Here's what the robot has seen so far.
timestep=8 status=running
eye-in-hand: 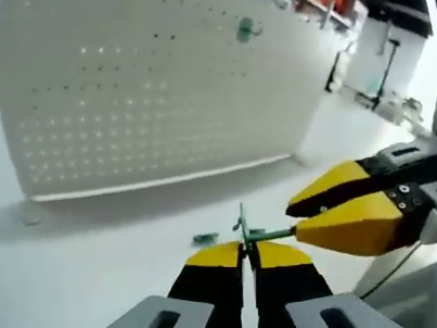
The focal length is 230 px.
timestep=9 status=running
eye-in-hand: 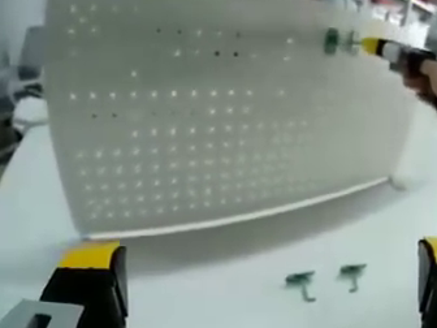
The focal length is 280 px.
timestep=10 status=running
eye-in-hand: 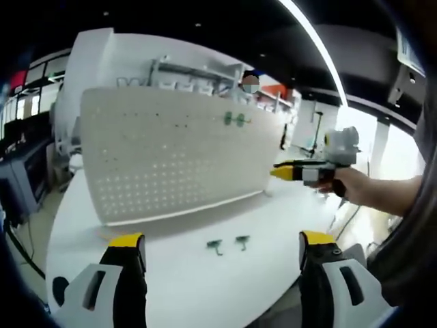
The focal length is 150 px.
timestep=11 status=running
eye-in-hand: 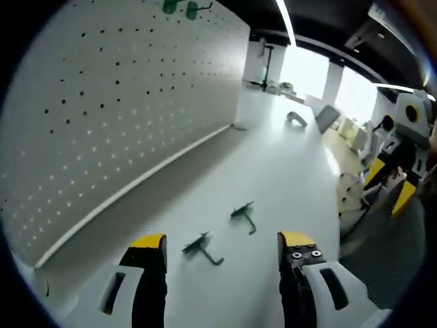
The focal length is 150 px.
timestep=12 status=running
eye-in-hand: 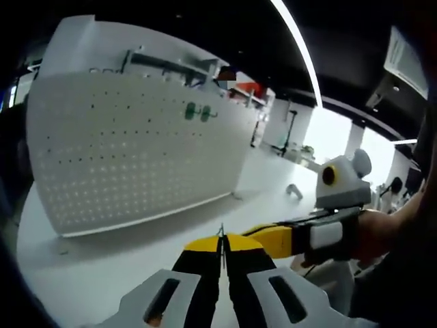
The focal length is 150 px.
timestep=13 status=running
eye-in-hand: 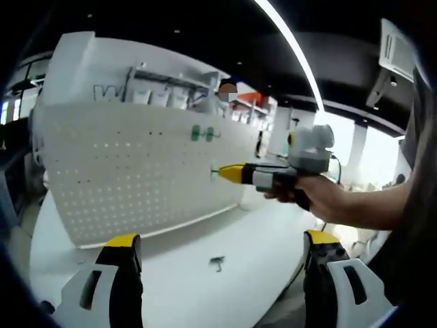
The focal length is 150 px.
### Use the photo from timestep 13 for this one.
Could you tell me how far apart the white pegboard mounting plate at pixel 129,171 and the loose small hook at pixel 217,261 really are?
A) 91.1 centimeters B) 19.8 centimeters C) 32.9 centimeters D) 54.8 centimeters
C

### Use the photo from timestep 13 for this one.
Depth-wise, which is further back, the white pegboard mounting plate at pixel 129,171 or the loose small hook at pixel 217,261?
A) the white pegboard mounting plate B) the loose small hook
B

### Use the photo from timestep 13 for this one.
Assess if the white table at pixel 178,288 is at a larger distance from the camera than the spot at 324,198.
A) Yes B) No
A

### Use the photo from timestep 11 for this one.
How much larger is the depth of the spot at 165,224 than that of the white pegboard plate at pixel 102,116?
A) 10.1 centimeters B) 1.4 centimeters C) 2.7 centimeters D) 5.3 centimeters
D

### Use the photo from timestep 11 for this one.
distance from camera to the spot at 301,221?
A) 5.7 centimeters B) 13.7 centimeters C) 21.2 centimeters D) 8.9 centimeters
C

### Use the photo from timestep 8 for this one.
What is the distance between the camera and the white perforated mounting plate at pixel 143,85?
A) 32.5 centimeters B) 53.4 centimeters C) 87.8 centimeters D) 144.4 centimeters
A

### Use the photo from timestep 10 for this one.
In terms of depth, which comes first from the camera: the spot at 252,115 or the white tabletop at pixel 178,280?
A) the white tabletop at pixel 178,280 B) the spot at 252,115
A

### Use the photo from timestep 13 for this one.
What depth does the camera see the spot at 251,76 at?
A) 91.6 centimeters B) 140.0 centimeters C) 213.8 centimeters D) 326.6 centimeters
D

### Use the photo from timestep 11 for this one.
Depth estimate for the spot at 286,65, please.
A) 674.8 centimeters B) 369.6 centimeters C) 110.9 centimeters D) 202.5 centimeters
B

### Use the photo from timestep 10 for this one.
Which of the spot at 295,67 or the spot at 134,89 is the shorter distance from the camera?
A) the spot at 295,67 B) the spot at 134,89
B

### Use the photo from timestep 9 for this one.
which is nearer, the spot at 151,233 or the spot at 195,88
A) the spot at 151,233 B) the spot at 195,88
B

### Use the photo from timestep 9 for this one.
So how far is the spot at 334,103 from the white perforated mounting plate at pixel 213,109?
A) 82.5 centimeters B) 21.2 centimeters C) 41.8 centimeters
B

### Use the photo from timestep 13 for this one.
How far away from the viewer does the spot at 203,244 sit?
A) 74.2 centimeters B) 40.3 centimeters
B

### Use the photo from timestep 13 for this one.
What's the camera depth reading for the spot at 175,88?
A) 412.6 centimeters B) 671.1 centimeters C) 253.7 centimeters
C

